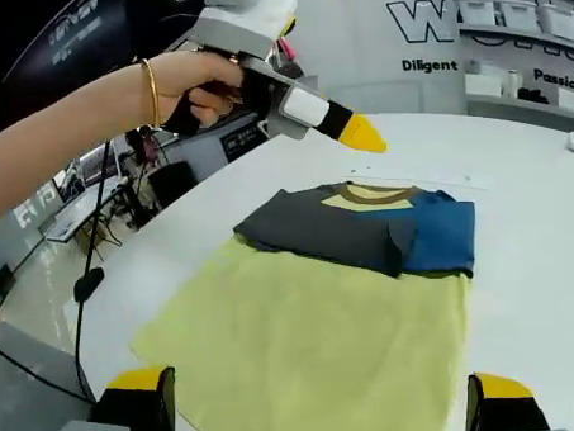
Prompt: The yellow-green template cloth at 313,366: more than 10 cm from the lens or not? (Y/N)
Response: Y

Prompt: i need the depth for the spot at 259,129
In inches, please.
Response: 97.6 in

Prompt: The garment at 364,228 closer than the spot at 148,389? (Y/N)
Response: N

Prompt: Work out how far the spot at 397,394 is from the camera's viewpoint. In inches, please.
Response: 6.2 in

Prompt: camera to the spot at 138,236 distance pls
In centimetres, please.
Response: 61.0 cm

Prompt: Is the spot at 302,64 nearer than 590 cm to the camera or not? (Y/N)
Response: Y

